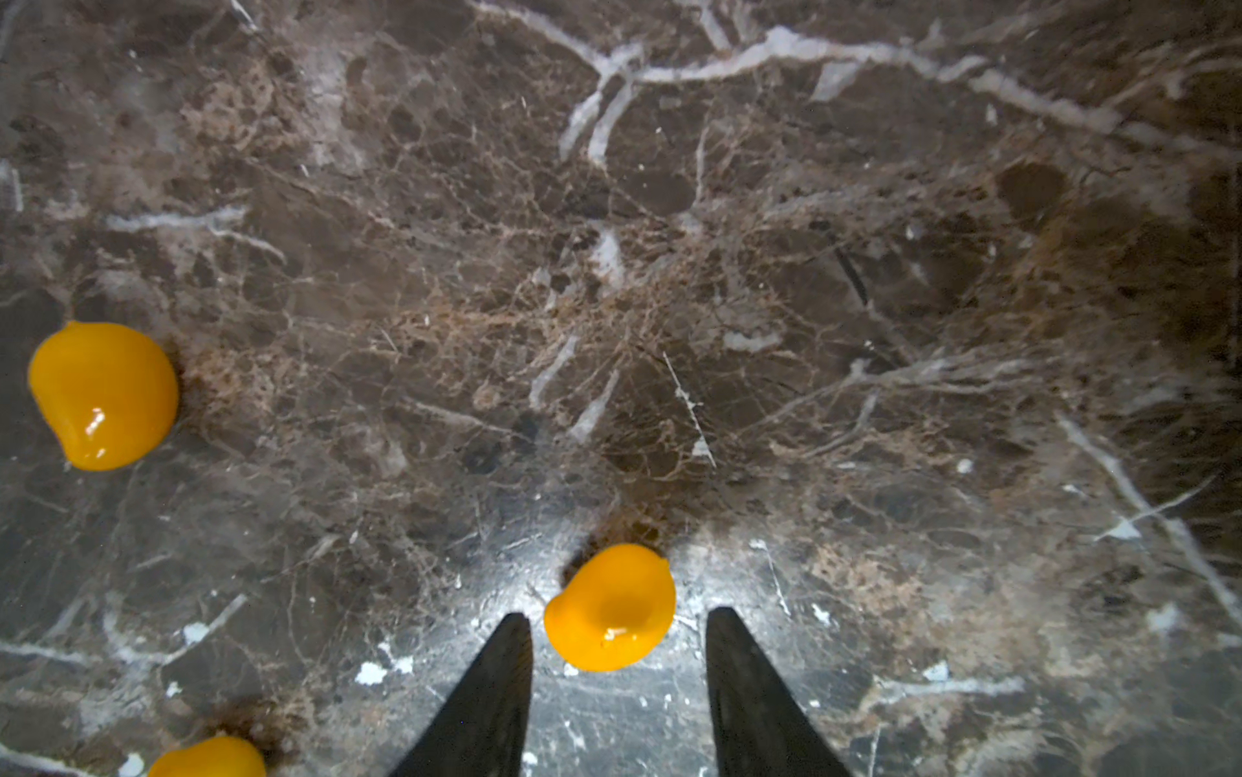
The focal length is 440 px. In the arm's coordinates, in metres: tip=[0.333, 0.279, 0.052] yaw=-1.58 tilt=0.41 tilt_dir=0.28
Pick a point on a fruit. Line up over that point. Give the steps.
Fruit: pixel (610, 607)
Where the gripper would land: (625, 584)
Offset right in the image: about -0.004 m
Offset up in the image: about -0.006 m
Image right, in the arm's axes = (cos(yaw), sin(yaw)) = (cos(-1.58), sin(-1.58)) = (-0.009, -1.000)
Image up, in the arm's axes = (-sin(yaw), cos(yaw)) = (1.000, -0.009)
Move = offset right * image right + offset up * image up = -0.004 * (-0.009, -1.000) + (-0.006) * (1.000, -0.009) = (-0.006, 0.004) m
Goal = tip + move = (0.333, 0.279) + (-0.006, 0.004) = (0.327, 0.283) m
Length of the move = sqrt((-0.006)^2 + 0.004^2) = 0.007 m
Lined up already (within 0.02 m)? 0.007 < 0.02, so yes
